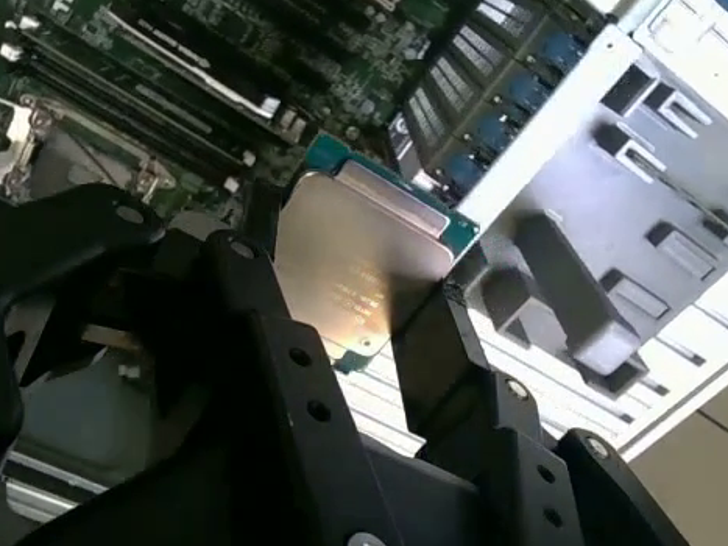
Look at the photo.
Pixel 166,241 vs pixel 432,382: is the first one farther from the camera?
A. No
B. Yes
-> A
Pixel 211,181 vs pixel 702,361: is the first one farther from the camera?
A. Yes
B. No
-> B
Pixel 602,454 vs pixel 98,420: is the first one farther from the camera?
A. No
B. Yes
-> A
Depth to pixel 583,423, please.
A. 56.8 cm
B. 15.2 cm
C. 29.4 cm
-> A
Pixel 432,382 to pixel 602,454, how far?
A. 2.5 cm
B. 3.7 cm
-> B
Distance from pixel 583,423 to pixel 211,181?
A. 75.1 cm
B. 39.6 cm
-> B
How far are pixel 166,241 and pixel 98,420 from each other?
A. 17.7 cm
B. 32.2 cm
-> B
